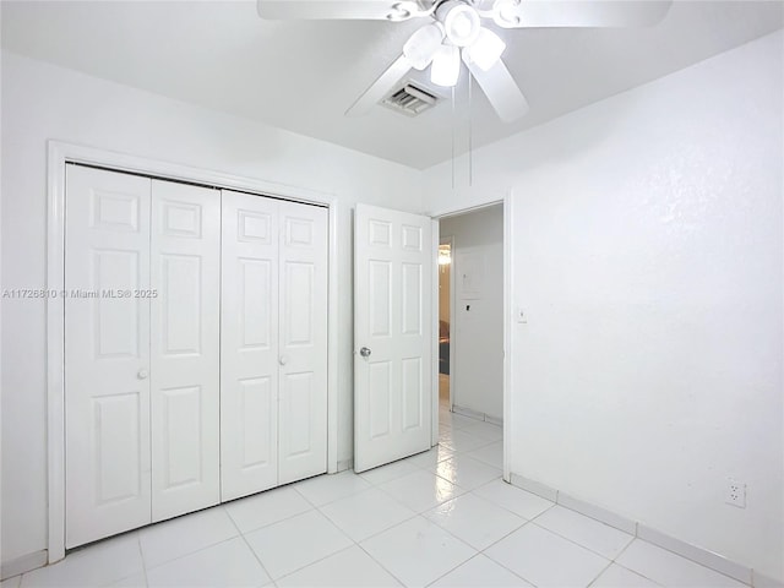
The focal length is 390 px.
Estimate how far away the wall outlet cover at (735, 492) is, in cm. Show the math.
Edge pixels: (736, 480), (736, 507)
Real size ≈ 12.7 cm
Apparent size = 507 - 480 = 27 px
Depth = focal length × real size / apparent size = 390 × 12.7 / 27 = 183.4 cm
